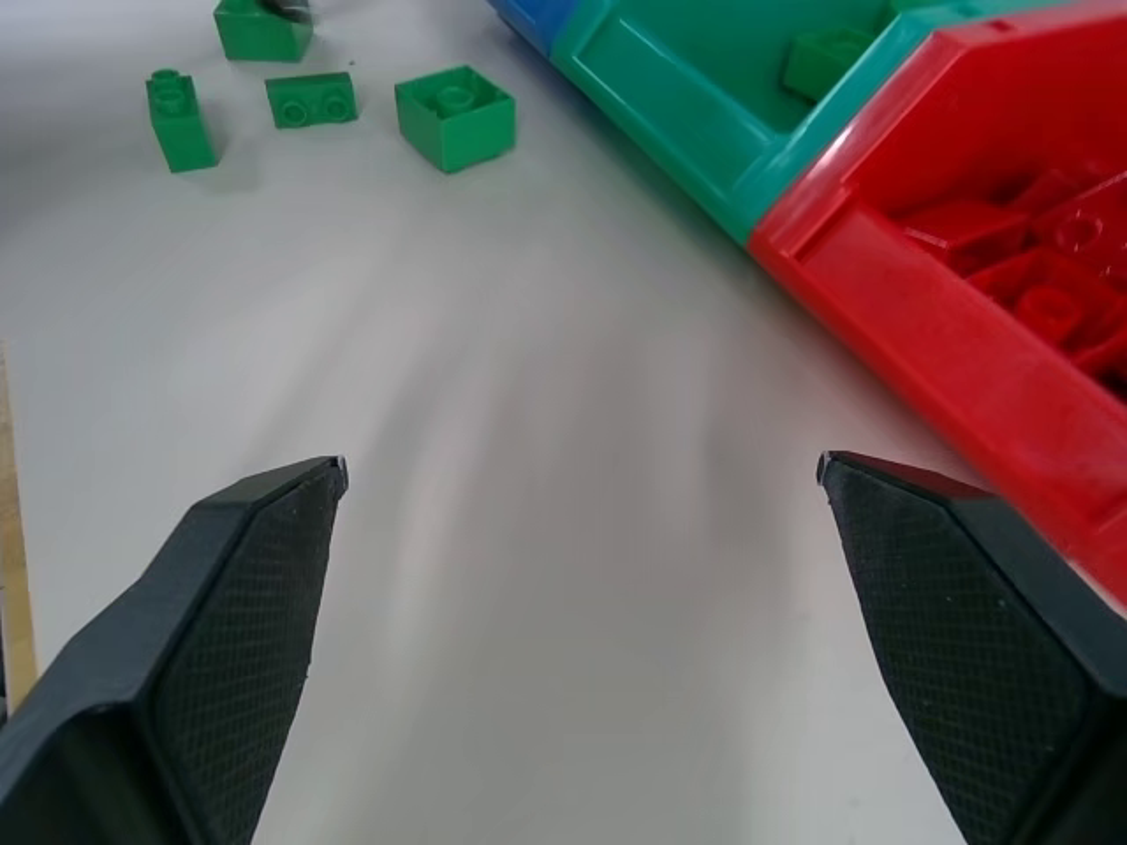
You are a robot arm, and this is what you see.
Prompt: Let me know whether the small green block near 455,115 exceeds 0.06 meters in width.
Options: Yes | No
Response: No

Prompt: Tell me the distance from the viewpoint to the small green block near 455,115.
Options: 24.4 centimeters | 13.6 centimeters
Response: 24.4 centimeters

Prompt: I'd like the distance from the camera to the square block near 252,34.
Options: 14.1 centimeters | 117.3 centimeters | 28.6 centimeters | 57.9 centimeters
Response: 28.6 centimeters

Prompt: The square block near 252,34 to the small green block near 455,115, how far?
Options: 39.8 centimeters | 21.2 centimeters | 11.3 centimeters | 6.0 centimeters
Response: 11.3 centimeters

